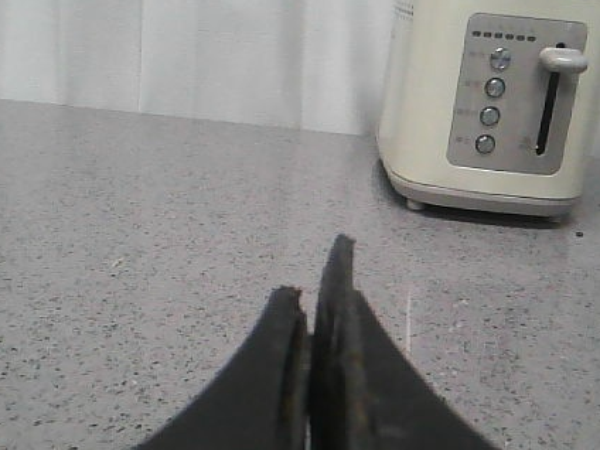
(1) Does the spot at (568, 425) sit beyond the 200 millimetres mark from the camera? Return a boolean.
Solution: true
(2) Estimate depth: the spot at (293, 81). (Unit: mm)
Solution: Roughly 757 millimetres.
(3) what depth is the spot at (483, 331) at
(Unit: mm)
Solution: About 362 millimetres from the camera.
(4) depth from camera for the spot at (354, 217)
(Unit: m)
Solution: I'd estimate 0.512 metres.
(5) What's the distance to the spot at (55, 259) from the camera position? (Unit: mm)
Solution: 407 millimetres.
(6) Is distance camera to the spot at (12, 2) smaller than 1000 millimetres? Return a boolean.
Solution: true
